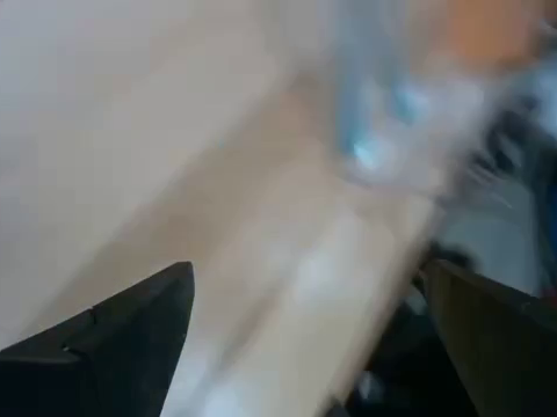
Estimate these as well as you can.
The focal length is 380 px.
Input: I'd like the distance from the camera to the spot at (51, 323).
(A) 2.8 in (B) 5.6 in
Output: (B) 5.6 in
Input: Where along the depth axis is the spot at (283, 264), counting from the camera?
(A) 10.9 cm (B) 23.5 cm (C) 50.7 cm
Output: (B) 23.5 cm
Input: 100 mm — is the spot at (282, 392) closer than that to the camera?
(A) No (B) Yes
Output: (A) No
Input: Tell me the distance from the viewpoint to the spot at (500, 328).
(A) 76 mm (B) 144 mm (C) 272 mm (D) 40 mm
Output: (A) 76 mm
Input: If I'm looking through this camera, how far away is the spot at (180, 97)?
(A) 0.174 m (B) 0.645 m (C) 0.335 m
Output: (A) 0.174 m
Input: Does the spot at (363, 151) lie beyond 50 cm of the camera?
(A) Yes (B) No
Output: (B) No
